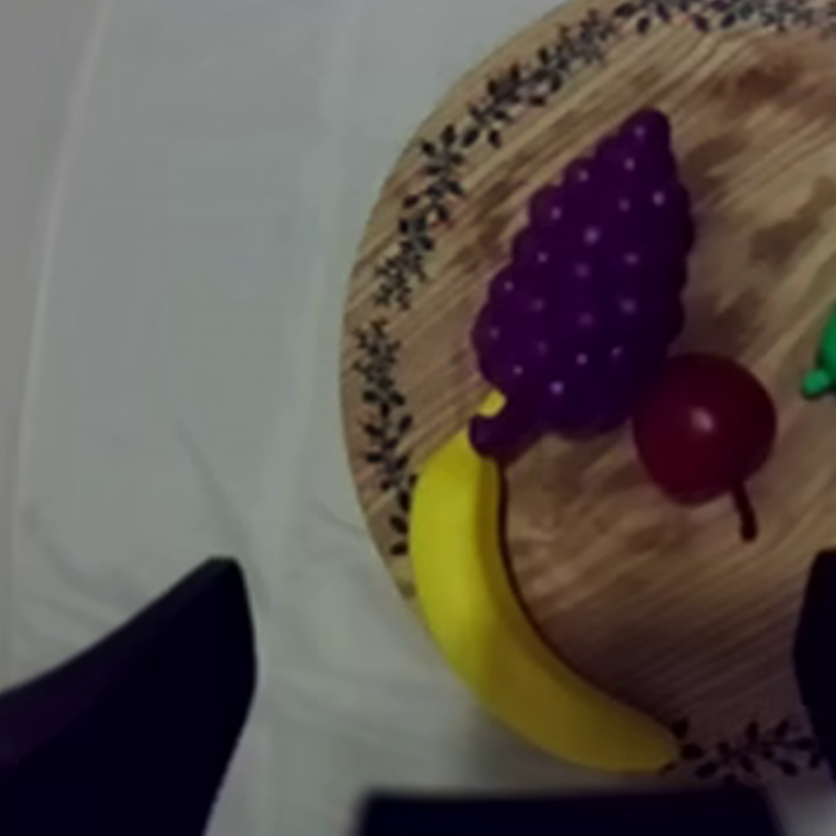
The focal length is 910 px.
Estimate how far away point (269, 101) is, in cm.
42.8
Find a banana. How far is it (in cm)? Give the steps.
Pixel: (549, 706)
Edge pixels: (418, 479), (606, 770)
Span in pixels = sqrt((606 - 418)**2 + (770 - 479)**2) = 346 px
Real span ~ 13.2 cm
Depth = focal length * real span / span in pixels = 910 * 13.2 / 346 = 34.7 cm
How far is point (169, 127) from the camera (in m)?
0.455
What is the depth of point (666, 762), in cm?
31.7
